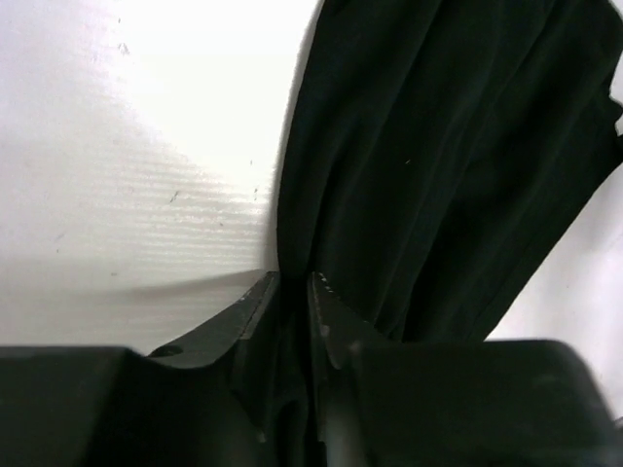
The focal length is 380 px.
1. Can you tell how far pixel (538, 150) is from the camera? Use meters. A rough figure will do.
I'd estimate 0.21 m.
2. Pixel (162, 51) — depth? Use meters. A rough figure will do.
That's 0.11 m.
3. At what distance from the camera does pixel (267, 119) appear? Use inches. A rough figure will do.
It's about 5 in away.
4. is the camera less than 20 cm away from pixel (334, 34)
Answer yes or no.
yes
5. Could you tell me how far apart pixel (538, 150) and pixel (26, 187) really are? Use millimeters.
235 mm or so.
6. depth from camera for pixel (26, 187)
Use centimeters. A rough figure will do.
Depth: 10 cm.
